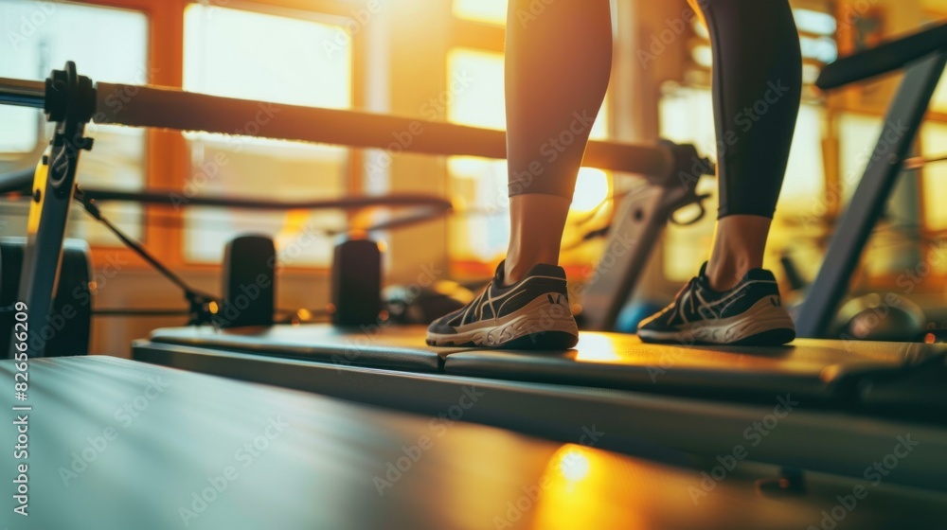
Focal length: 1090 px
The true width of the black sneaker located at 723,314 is ten centimetres.
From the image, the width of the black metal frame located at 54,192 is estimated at six centimetres.
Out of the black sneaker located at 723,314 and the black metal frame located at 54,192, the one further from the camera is the black metal frame.
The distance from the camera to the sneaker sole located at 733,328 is one hundred thirty-five centimetres.
